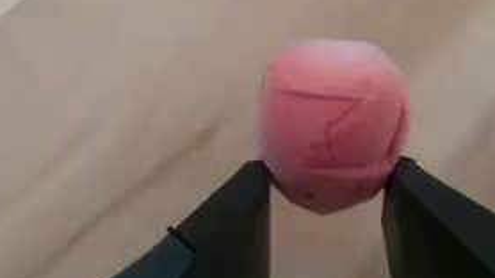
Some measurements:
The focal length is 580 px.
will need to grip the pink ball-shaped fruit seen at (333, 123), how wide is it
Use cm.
2.5 cm
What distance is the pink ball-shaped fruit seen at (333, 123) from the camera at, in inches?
3.7 in
